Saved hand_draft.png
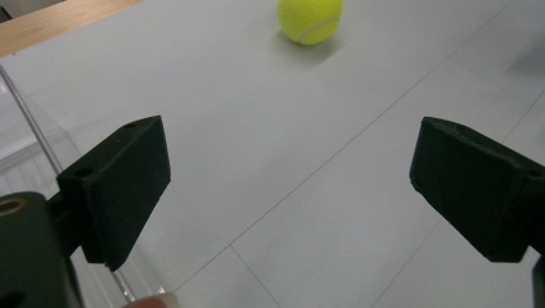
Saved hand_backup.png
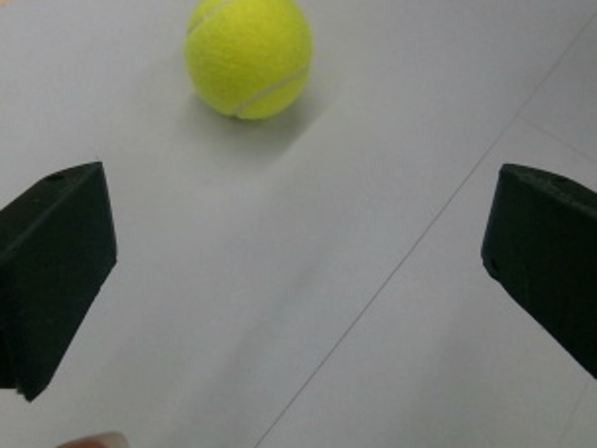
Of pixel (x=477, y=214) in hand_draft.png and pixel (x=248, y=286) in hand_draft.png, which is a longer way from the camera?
Comparing pixel (x=477, y=214) in hand_draft.png with pixel (x=248, y=286) in hand_draft.png, the object at greater depth is pixel (x=248, y=286) in hand_draft.png.

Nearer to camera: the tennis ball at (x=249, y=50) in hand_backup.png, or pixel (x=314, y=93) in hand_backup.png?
When the tennis ball at (x=249, y=50) in hand_backup.png and pixel (x=314, y=93) in hand_backup.png are compared by distance to the camera, the closer is the tennis ball at (x=249, y=50) in hand_backup.png.

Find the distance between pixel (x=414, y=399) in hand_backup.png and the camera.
Relative to the camera, pixel (x=414, y=399) in hand_backup.png sits at a depth of 0.183m.

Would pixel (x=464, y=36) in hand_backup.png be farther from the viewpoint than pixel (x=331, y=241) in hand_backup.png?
yep

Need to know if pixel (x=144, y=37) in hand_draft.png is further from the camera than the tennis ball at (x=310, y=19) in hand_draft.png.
yep

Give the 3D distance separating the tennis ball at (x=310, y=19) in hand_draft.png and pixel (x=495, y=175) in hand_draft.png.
The tennis ball at (x=310, y=19) in hand_draft.png and pixel (x=495, y=175) in hand_draft.png are 0.238m apart.

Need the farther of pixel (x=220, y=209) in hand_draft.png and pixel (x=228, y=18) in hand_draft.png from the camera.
Of pixel (x=220, y=209) in hand_draft.png and pixel (x=228, y=18) in hand_draft.png, the one with the larger depth is pixel (x=228, y=18) in hand_draft.png.

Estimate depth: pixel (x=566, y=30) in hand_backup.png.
Relative to the camera, pixel (x=566, y=30) in hand_backup.png sits at a depth of 0.306m.

